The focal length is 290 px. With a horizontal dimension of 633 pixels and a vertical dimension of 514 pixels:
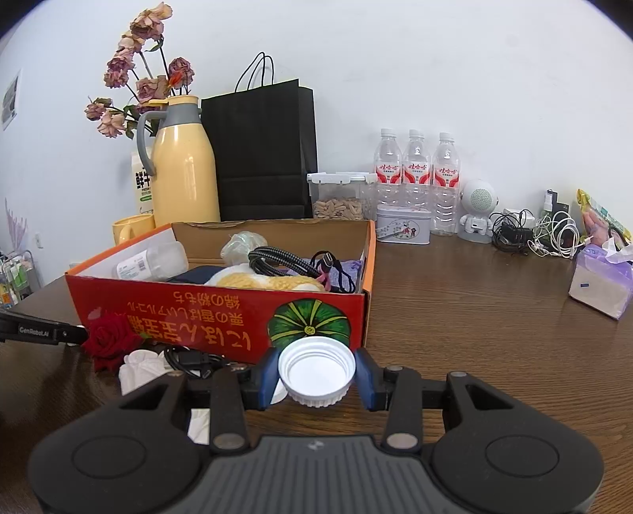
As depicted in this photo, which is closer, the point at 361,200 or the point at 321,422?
the point at 321,422

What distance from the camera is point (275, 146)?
1.758ft

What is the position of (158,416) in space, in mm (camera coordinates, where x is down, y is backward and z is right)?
(33, -61, -40)

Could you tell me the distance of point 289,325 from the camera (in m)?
0.201

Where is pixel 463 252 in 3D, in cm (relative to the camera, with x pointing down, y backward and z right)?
(-6.1, -49.1, 26.9)

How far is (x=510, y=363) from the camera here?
0.688ft

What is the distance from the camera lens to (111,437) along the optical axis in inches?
1.85

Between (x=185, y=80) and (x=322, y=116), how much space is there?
31.5 cm

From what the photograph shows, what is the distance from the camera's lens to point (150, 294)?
214 millimetres

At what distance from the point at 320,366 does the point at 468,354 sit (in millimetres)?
166

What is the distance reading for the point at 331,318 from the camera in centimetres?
19.2

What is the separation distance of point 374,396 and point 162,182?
53.4 centimetres

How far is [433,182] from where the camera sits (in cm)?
55.0

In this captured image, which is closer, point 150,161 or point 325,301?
point 325,301

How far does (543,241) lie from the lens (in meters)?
0.496

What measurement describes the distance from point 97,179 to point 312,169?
2.738 ft
